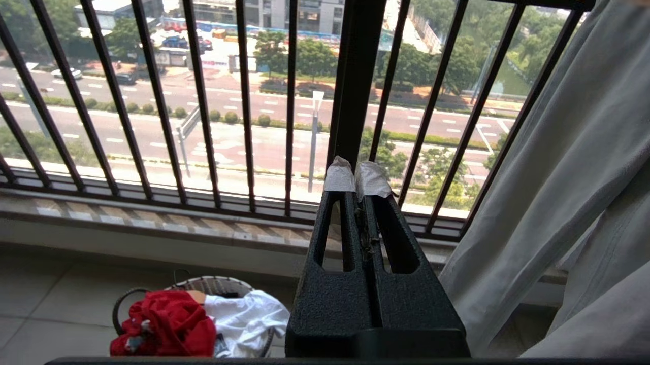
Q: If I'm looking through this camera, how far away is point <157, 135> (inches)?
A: Estimated at 45.1 inches.
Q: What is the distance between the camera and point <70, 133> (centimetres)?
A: 118.3 centimetres, roughly.
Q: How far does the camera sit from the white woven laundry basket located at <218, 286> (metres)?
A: Its depth is about 0.872 metres.
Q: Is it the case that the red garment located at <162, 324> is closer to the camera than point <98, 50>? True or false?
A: true
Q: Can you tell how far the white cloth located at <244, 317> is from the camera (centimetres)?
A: It's about 82.7 centimetres away.
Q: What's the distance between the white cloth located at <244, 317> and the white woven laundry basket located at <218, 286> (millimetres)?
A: 113 millimetres or so.
